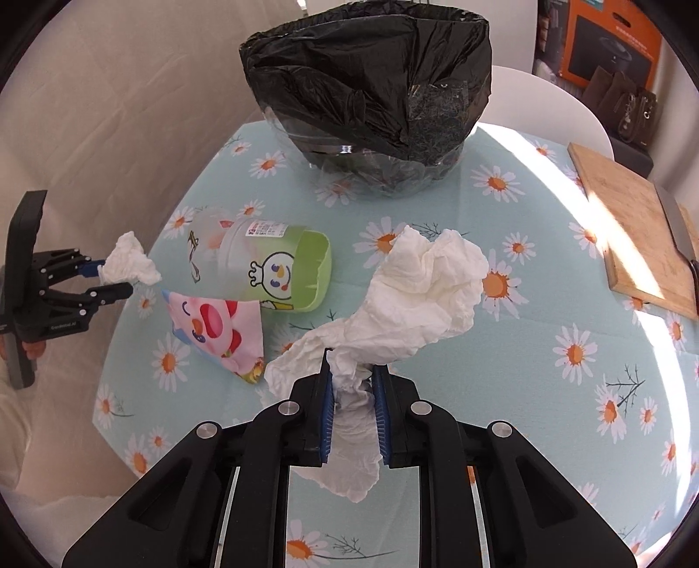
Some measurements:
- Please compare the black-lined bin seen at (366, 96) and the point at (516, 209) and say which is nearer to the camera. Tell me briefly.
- It looks like the black-lined bin seen at (366, 96) is nearer.
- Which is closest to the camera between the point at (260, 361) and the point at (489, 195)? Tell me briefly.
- The point at (260, 361) is in front.
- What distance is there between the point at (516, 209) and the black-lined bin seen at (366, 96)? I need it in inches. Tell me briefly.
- 7.9 in or so.
